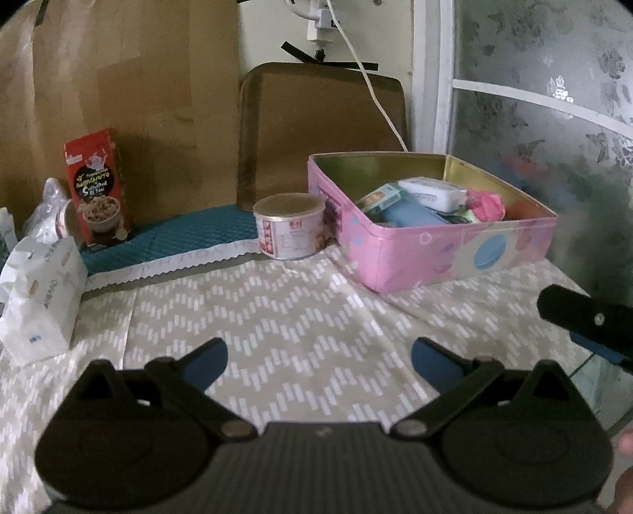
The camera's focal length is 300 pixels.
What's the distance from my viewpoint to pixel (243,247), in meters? Its depth is about 0.355 meters.
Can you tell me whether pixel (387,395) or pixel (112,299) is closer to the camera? Going with pixel (387,395).
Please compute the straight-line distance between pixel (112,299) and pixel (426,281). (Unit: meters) 0.341 meters or so.
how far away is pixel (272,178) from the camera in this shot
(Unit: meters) Pixel (272,178) sits about 0.546 meters away.
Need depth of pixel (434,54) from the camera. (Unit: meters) Somewhere near 0.506 meters.
